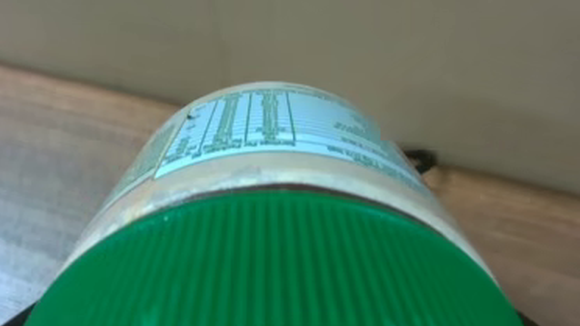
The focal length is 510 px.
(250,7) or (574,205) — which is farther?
(574,205)

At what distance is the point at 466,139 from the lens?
0.237 meters

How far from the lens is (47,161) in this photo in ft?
0.875

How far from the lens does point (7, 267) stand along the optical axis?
239 millimetres

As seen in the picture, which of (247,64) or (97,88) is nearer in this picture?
(247,64)

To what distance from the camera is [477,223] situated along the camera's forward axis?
253mm

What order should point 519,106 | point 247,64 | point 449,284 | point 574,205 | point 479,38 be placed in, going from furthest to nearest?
1. point 574,205
2. point 247,64
3. point 519,106
4. point 479,38
5. point 449,284

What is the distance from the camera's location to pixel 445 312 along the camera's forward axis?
0.057m

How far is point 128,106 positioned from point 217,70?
71mm

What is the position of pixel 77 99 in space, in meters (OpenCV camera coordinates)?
(-0.123, -0.037, 0.285)

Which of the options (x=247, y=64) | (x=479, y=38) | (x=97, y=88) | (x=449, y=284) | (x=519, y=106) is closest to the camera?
(x=449, y=284)

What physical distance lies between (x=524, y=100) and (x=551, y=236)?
83 millimetres

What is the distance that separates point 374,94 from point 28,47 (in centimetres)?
19.0

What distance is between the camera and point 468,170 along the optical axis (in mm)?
263

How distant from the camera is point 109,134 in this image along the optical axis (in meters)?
0.274

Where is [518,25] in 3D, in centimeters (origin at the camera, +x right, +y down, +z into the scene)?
(7.8, -4.7, 17.0)

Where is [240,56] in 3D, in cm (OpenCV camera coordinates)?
(-2.2, -4.9, 22.8)

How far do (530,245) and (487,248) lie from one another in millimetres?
21

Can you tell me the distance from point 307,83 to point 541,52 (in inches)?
3.81

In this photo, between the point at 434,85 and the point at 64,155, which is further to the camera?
the point at 64,155

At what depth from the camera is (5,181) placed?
26.0 centimetres

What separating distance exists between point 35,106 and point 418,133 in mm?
212

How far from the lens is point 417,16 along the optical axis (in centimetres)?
17.8
